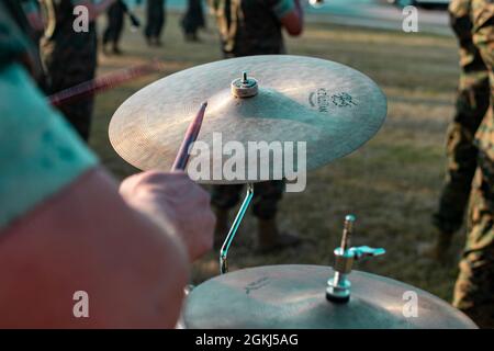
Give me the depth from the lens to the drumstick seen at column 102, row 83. 5.6 ft.
